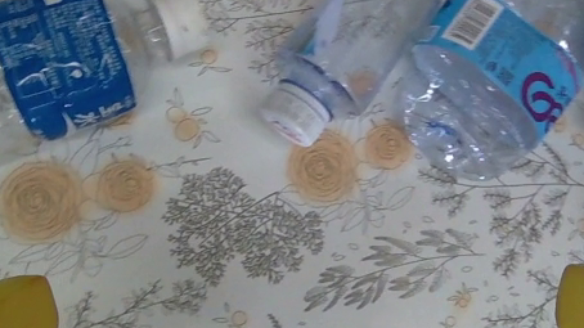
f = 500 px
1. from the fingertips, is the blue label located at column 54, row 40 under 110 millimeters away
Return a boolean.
false
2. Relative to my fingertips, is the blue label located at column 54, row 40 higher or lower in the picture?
higher
